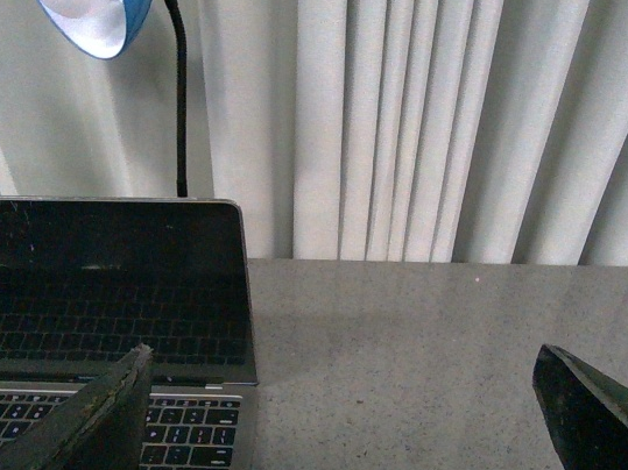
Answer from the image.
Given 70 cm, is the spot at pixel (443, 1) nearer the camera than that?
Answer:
yes
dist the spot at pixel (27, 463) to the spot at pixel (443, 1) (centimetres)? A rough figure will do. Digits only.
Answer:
51
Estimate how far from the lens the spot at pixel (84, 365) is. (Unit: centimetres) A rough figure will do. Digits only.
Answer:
39
